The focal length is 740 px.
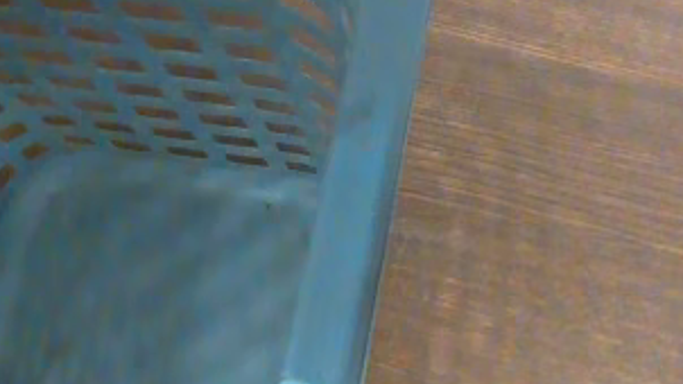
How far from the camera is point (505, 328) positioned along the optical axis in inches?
16.43

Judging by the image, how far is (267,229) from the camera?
41.8 cm

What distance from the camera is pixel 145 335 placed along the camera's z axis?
0.410 metres

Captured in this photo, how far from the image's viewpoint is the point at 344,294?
143mm

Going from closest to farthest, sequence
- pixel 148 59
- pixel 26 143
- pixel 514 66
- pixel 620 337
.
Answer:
pixel 148 59
pixel 620 337
pixel 26 143
pixel 514 66

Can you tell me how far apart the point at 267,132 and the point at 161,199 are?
9.7cm

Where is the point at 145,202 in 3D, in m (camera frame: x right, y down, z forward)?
(-0.113, 0.007, 0.435)

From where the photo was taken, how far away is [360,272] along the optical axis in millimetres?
145

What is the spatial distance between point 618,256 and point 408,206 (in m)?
0.127

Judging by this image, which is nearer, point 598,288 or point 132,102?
point 132,102

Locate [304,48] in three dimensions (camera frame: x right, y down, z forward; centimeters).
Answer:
(-1.4, -5.4, 28.9)

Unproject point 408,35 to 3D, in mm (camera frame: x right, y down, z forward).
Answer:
(15, -33, 161)

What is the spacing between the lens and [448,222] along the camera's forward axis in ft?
1.452

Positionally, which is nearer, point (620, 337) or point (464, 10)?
point (620, 337)

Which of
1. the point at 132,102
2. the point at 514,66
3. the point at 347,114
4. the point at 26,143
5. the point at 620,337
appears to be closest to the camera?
the point at 347,114

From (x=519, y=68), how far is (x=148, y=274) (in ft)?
0.844

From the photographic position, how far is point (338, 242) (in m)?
0.147

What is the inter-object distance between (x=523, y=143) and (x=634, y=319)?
4.88 inches

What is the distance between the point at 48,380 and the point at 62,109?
15.0 cm

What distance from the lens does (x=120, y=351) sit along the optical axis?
40.9 cm

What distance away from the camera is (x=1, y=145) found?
42.2 cm

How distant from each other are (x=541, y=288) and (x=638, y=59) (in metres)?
0.155
